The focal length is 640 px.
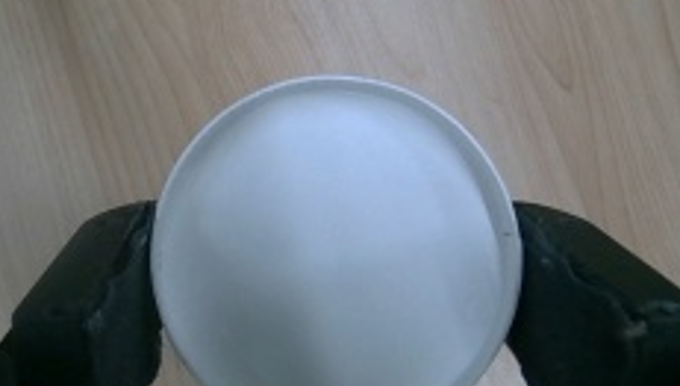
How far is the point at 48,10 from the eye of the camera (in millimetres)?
282

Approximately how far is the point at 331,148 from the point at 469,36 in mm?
221

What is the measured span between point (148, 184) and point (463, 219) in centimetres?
21.2

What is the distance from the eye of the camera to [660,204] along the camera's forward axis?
29.2cm

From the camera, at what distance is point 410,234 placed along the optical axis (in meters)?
0.09

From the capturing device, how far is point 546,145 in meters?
0.29

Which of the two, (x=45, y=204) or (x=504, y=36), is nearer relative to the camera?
(x=45, y=204)

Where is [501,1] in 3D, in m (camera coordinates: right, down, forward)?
(0.072, -0.086, 0.297)

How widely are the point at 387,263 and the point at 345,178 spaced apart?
0.043 feet

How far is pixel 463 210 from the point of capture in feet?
0.30

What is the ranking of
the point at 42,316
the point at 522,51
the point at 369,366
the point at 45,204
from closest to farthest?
the point at 42,316
the point at 369,366
the point at 45,204
the point at 522,51

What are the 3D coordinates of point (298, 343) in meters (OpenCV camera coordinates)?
(-0.006, 0.021, 0.087)

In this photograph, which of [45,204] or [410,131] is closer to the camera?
[410,131]

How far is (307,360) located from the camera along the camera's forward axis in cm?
8.7

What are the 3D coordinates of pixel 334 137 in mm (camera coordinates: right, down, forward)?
(-1, -8, 91)

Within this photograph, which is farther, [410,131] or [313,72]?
[313,72]

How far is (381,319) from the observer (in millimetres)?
89

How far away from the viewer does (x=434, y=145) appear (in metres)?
0.09

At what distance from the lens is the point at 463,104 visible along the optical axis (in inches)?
11.44

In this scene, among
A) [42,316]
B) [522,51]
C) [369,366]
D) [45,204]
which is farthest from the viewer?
[522,51]

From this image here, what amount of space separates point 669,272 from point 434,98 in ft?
0.41

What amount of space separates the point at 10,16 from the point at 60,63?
0.03m

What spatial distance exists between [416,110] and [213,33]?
21.4cm
